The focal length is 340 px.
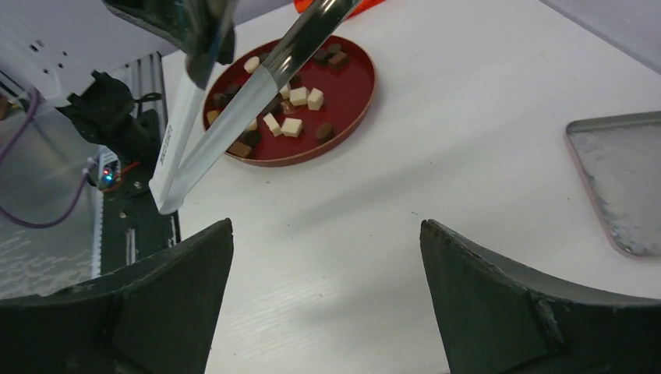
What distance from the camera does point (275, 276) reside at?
41.7cm

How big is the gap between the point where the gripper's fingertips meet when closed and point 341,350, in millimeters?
259

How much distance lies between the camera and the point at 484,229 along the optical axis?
394 millimetres

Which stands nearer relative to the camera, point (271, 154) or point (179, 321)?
point (179, 321)

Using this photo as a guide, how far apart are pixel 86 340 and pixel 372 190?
1.336ft

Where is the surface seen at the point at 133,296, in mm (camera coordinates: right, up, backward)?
(-43, -24, -74)

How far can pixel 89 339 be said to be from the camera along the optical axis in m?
0.06

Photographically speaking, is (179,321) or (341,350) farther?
(341,350)

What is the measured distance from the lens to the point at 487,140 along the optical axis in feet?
1.50

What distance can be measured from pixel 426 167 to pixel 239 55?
1.504ft

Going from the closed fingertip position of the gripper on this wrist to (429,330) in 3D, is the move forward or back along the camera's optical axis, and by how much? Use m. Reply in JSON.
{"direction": "forward", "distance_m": 0.198}

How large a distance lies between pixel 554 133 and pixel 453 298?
435 mm

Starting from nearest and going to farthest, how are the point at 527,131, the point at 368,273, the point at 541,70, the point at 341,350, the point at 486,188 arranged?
1. the point at 341,350
2. the point at 368,273
3. the point at 486,188
4. the point at 527,131
5. the point at 541,70

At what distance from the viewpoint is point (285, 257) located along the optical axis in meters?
0.43

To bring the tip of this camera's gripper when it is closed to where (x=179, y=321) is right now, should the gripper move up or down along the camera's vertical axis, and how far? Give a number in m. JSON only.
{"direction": "down", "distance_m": 0.022}

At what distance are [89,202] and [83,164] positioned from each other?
0.10 meters

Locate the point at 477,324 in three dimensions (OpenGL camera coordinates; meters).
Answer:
(0.041, -0.037, -0.092)

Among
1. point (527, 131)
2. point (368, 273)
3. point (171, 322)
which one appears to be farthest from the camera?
point (527, 131)

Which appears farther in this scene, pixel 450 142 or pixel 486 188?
pixel 450 142

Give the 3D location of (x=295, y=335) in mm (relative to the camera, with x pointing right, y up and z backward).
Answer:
(-37, -164, -374)

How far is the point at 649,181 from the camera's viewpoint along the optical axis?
382 millimetres

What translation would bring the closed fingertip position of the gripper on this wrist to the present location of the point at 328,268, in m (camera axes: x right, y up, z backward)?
(0.001, -0.080, -0.258)

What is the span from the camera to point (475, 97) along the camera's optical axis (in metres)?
0.50

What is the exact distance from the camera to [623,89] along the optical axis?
0.46 metres

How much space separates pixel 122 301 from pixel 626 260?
1.471 ft

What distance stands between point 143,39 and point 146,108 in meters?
0.20

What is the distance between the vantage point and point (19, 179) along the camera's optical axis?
0.62 metres
